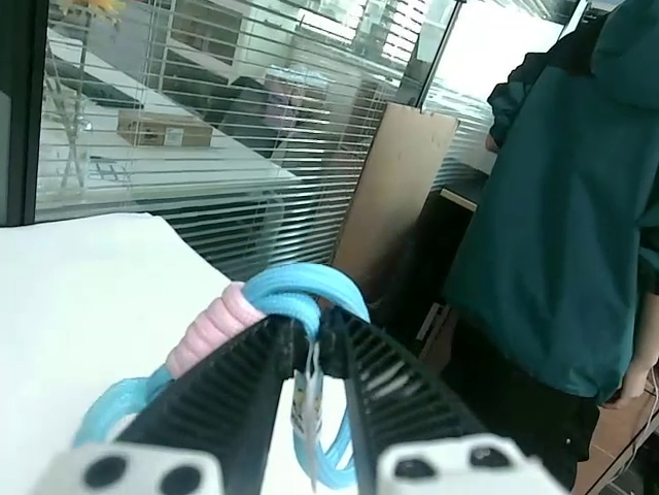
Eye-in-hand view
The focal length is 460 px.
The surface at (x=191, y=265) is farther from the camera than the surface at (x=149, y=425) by 58.4 cm.
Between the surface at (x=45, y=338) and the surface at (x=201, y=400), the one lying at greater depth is the surface at (x=45, y=338).
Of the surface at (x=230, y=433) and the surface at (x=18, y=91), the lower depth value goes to the surface at (x=230, y=433).
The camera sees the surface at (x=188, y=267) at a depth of 66.2 cm.
